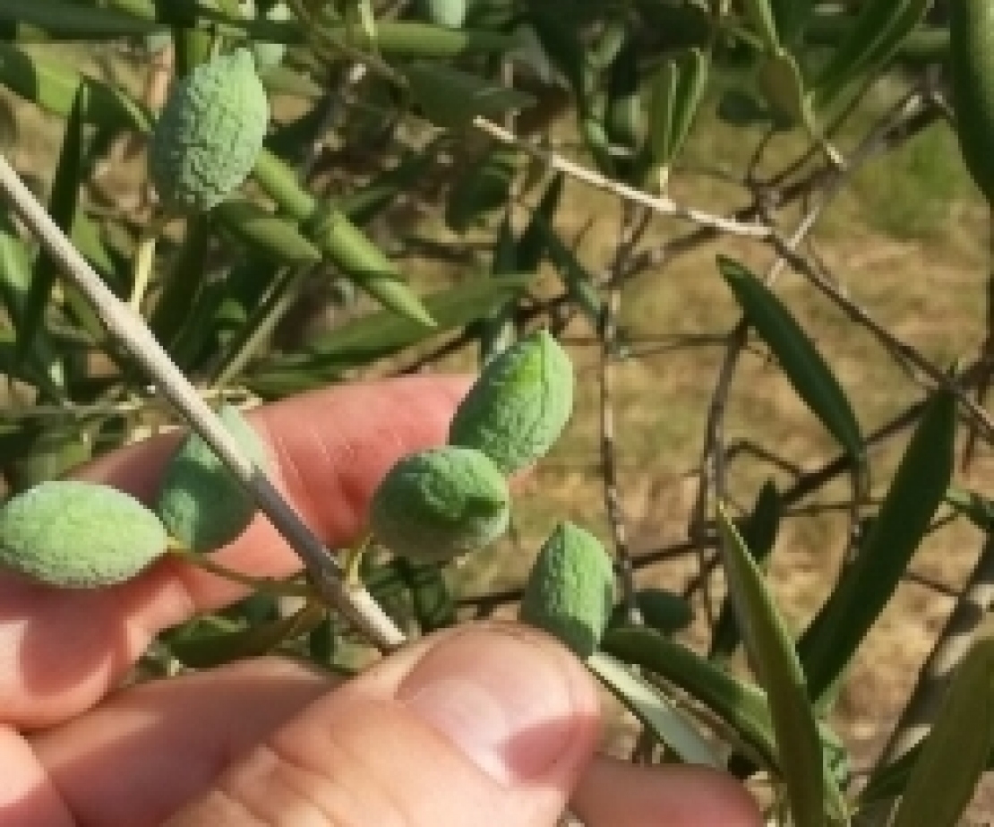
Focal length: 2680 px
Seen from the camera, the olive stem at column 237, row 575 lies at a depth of 10.9 in.
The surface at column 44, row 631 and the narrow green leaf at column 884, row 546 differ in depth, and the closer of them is the narrow green leaf at column 884, row 546.
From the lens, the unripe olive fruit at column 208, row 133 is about 10.6 in away.
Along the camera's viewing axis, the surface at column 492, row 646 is 11.0 in out.
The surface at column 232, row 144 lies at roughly 10.6 in from the camera.
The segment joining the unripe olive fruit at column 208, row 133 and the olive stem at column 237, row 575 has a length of 1.8 in.
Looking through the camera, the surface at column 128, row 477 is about 13.9 in away.
